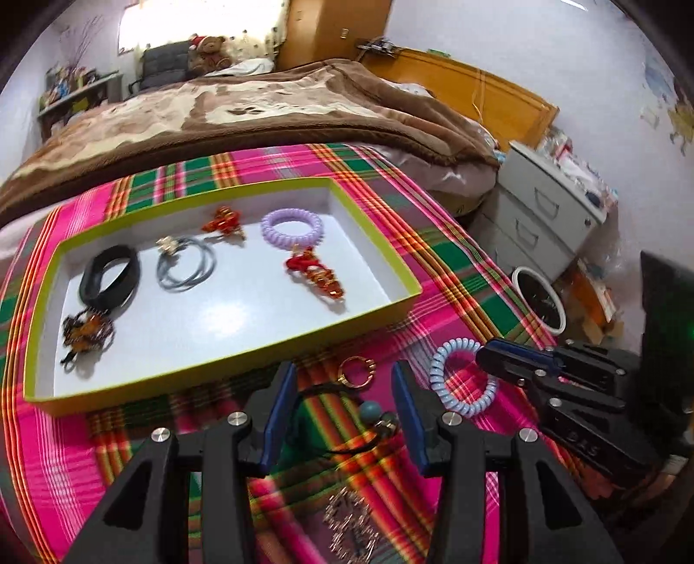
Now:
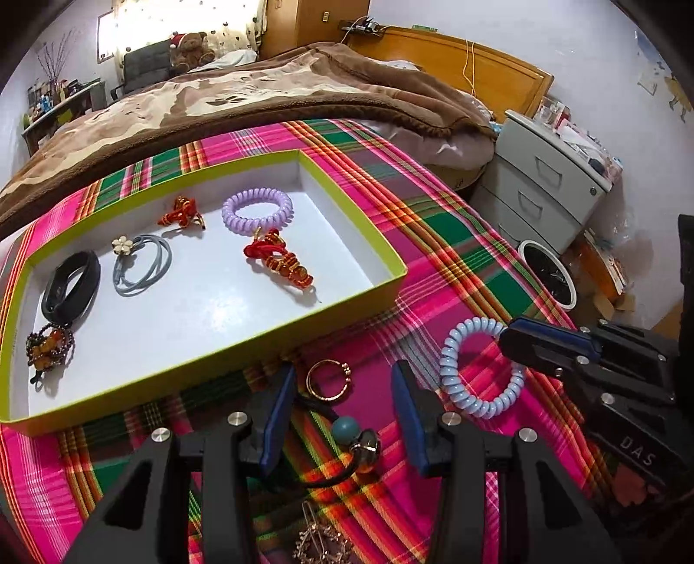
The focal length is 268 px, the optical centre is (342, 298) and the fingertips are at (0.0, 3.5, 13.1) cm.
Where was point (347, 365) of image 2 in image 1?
[371, 361]
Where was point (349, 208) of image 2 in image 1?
[373, 234]
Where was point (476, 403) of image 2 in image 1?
[458, 404]
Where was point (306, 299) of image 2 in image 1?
[337, 308]
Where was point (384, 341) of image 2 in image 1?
[399, 345]
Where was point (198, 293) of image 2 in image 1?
[242, 295]
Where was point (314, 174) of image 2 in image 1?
[342, 200]
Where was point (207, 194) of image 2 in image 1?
[246, 207]
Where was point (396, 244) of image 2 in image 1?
[411, 267]
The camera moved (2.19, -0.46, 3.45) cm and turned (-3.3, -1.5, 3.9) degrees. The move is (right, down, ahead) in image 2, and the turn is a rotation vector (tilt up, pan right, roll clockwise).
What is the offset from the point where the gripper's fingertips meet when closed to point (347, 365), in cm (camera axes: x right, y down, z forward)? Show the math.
Same point in image 1: (371, 361)
Lens distortion: small
With the camera's turn undone = (371, 361) rotated by (3.3, 1.5, -3.9) degrees = (381, 343)
Disparity in x = 381 - 347 = 34 px
Pixels from centre = 381 - 342 = 39 px
Depth = (focal length · move right - pixels from centre · move ahead) / disparity = (268 · 2.19 - 39 · 3.45) / 34 = (586.92 - 134.55) / 34 = 452.37 / 34 = 13.3 cm
Right of the camera = (x - centre x) · depth / focal length = (347 - 342) · 13.3 / 268 = 0.2 cm
Down from the camera = (y - centre y) · depth / focal length = (365 - 298) · 13.3 / 268 = 3.3 cm
From the fingertips = (right, down, depth) - fingertips = (0.2, 3.3, 13.3) - (0.0, 3.5, 13.1) = (0.2, -0.2, 0.2) cm
Would closing now pinch that exact spot? yes
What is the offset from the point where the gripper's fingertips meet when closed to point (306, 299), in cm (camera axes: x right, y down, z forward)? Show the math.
Same point in image 1: (337, 308)
Lens distortion: small
With the camera's turn undone = (337, 308) rotated by (3.3, 1.5, -3.9) degrees = (344, 293)
Disparity in x = 344 - 306 = 38 px
Pixels from centre = 344 - 342 = 2 px
Depth = (focal length · move right - pixels from centre · move ahead) / disparity = (268 · 2.19 - 2 · 3.45) / 38 = (586.92 - 6.9) / 38 = 580.02 / 38 = 15.3 cm
Right of the camera = (x - centre x) · depth / focal length = (306 - 342) · 15.3 / 268 = -2.1 cm
Down from the camera = (y - centre y) · depth / focal length = (299 - 298) · 15.3 / 268 = 0.1 cm
From the fingertips = (right, down, depth) - fingertips = (-2.1, 0.1, 15.3) - (0.0, 3.5, 13.1) = (-2.1, -3.4, 2.2) cm
Would closing now pinch that exact spot? no
